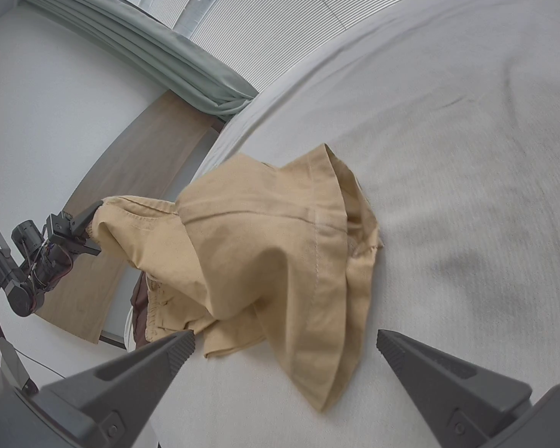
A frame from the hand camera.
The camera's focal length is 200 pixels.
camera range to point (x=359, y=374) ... 9.2 cm
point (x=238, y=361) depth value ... 16.4 cm
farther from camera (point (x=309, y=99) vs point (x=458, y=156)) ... point (x=309, y=99)
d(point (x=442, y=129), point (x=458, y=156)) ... 3.6 cm
